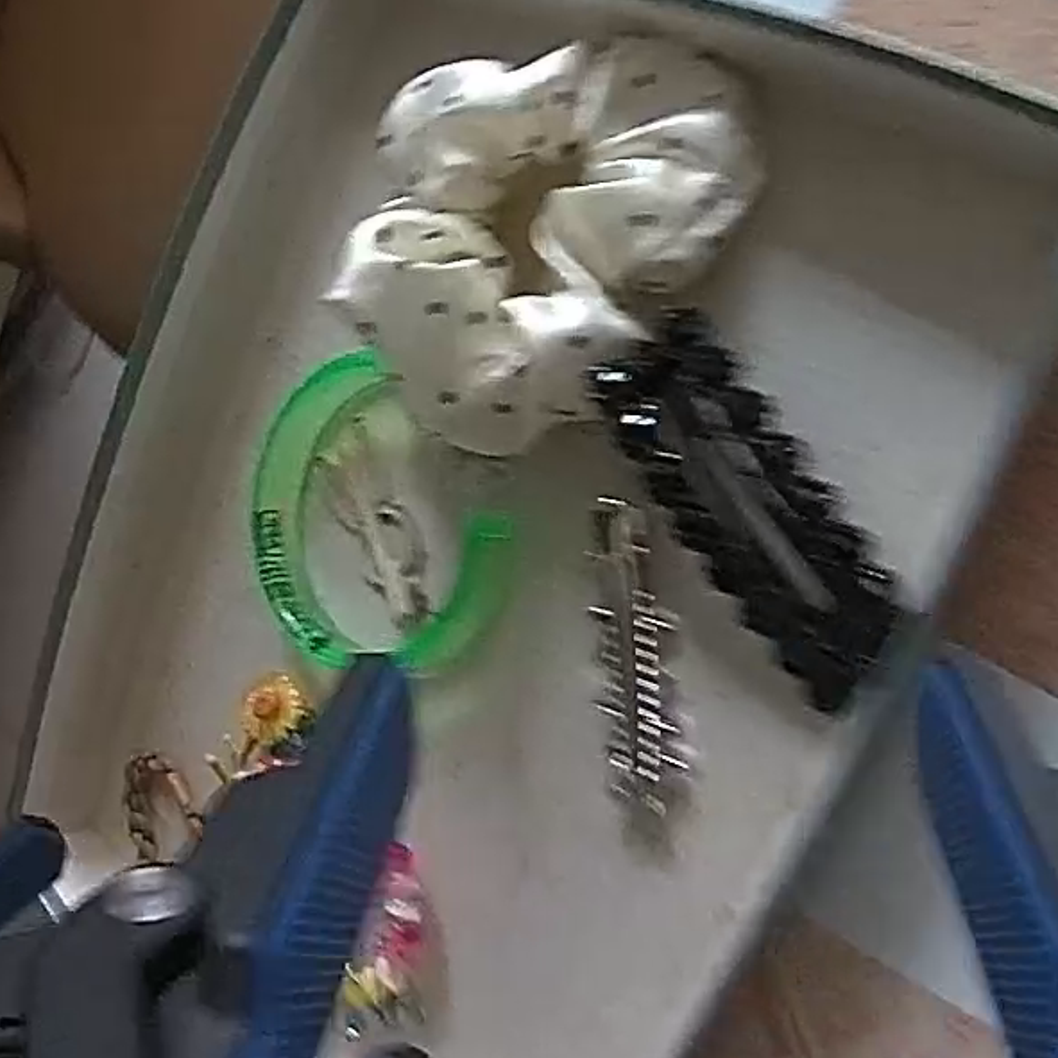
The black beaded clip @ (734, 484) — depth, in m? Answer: 0.202 m
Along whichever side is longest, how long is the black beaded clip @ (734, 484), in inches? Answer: 2.9 in
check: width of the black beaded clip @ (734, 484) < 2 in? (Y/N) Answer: Y
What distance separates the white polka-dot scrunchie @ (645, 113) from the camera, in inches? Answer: 8.8 in
